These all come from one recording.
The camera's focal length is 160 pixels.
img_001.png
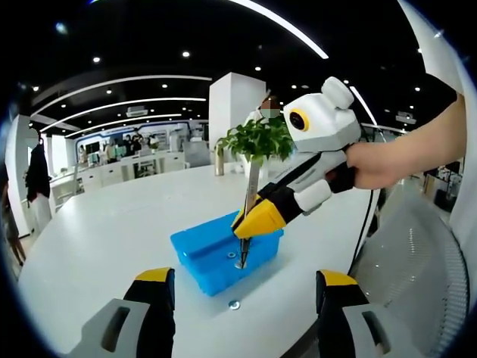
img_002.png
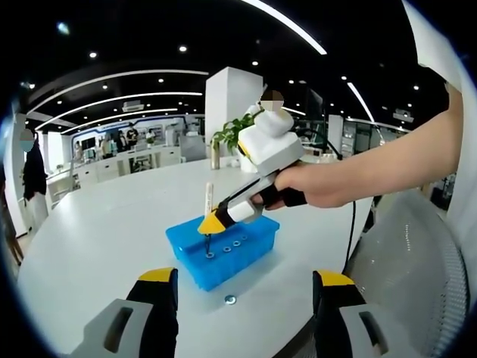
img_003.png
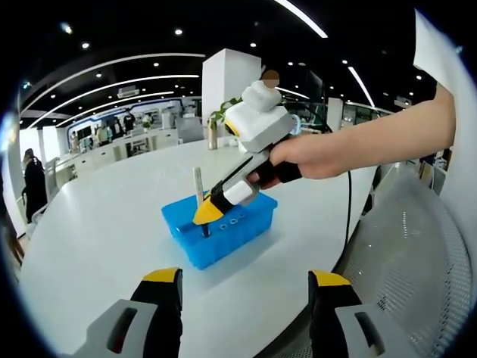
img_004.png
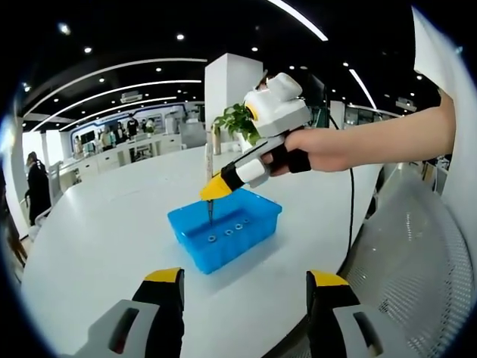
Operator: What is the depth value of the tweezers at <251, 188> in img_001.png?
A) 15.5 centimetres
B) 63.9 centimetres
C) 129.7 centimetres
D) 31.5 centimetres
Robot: A)
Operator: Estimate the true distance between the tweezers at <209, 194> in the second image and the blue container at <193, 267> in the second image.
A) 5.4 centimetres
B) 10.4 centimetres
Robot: B)
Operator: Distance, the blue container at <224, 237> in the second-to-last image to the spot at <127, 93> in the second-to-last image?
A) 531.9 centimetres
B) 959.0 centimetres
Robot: A)
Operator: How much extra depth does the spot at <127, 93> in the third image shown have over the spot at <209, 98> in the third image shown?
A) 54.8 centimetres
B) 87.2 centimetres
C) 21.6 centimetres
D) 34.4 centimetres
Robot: A)
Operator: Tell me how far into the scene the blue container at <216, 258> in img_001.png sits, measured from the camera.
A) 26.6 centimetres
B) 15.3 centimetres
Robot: A)
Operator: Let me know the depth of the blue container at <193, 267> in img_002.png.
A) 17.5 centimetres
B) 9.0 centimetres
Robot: A)
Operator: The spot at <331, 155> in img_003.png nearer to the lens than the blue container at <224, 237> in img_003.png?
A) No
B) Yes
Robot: B)
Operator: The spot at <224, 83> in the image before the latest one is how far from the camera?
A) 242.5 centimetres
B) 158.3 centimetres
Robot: A)
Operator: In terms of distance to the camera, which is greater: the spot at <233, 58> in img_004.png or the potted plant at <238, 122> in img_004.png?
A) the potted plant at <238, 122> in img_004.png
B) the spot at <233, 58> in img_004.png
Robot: B)
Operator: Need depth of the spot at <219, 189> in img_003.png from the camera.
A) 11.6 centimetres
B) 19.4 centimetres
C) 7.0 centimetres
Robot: B)
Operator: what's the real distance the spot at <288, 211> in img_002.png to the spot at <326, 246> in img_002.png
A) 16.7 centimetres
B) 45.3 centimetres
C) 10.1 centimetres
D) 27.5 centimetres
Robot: A)
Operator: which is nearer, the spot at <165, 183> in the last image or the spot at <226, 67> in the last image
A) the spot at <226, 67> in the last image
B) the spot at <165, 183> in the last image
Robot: B)
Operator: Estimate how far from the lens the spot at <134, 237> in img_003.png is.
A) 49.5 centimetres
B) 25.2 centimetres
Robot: B)
